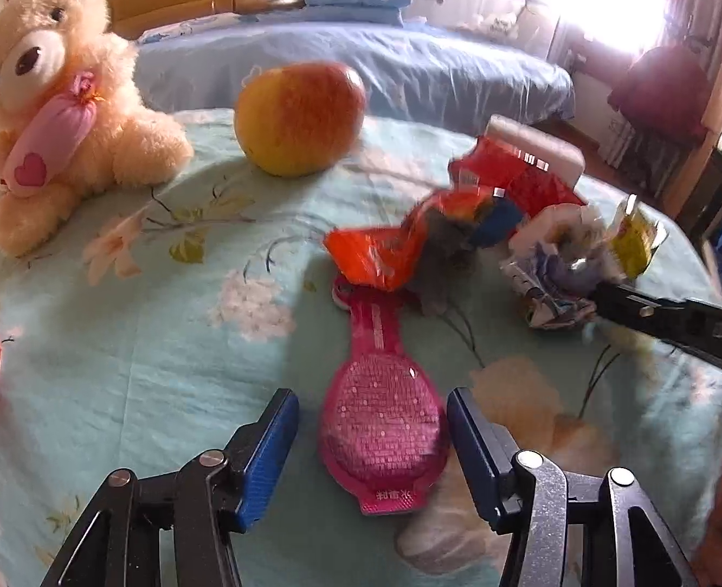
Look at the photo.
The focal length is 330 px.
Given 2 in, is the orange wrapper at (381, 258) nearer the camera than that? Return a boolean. False
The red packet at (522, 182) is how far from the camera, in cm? The depth is 17.4 cm.
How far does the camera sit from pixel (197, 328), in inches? 5.4 in.
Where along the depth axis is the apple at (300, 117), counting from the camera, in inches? Estimated at 7.1 in.
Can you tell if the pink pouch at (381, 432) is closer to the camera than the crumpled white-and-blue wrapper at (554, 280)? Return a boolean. True
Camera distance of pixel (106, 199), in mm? 200 mm or so.
